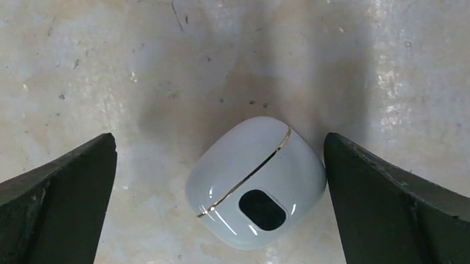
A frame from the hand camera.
7.2 cm: is the cream charging case wider than that? -> No.
Compute the depth of the cream charging case in camera coordinates. Report lengths in cm. -> 13.1
